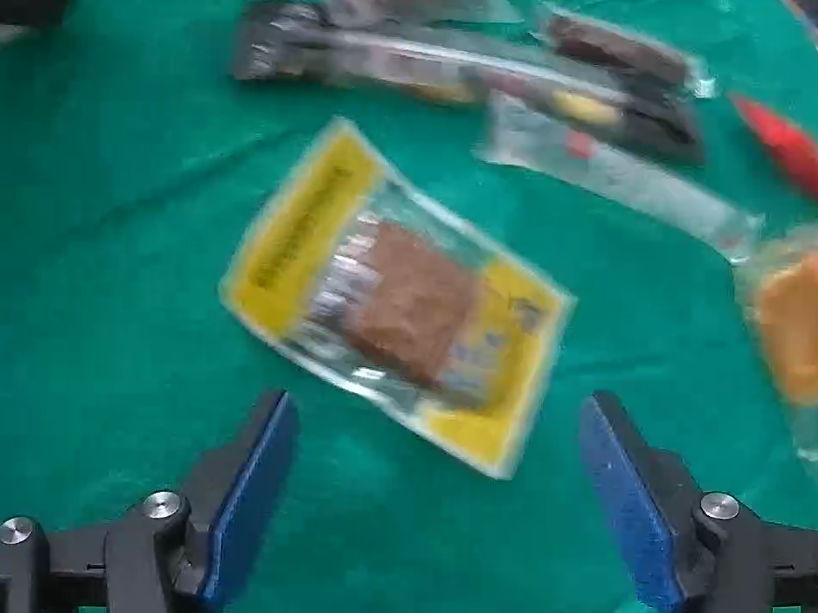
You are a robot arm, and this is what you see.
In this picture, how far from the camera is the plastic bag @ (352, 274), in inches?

The range from the camera to the plastic bag @ (352, 274) is 7.0 in.

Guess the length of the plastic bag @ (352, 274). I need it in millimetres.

Taking its longest dimension, the plastic bag @ (352, 274) measures about 118 mm.

